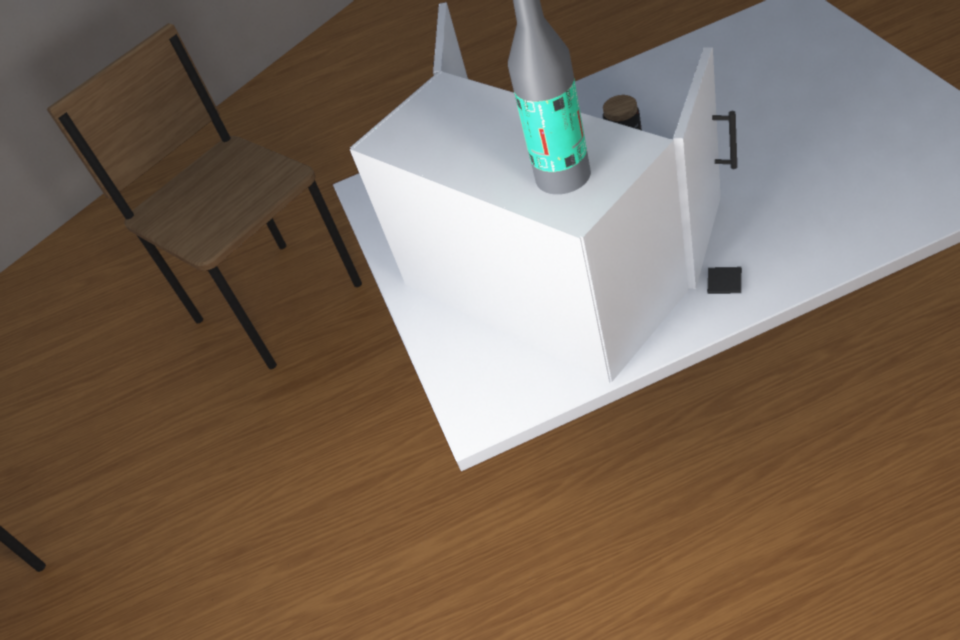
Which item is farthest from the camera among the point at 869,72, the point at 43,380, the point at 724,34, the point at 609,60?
the point at 609,60

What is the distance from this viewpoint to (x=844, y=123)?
1666mm

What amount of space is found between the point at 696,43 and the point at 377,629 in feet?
4.854

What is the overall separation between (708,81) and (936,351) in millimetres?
1319

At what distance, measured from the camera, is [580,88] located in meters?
1.915

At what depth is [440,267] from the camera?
1.507m

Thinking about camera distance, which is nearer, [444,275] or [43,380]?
[444,275]

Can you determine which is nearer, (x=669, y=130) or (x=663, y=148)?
(x=663, y=148)

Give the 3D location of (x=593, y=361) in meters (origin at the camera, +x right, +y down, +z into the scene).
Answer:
(0.167, 0.061, 1.388)

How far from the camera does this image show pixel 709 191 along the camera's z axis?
1.501 meters

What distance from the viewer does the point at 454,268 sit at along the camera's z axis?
1.477m

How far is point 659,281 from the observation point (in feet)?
4.591

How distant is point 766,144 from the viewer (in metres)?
1.676

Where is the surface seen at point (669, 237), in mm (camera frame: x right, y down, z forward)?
(276, -120, 1371)

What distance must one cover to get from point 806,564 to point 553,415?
990mm

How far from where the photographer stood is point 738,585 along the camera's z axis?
206.6 centimetres

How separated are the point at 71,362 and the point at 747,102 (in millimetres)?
2306
